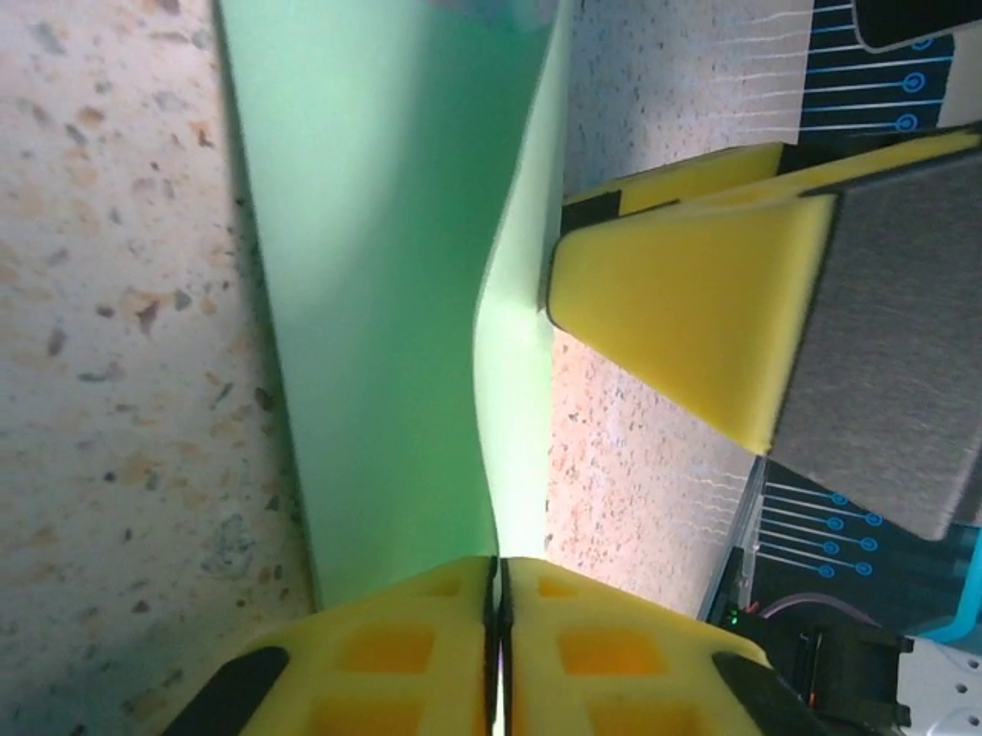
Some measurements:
### in gripper frame, up/down to the paper located at 384,108?
A. down 6.7cm
B. up 6.7cm
B. up 6.7cm

### how far is the paper located at 384,108 in front of gripper along the direction its pointing
[cm]
2.4cm

### In order to align with the paper located at 384,108, should the arm translate left or right?
A. left
B. right
A. left

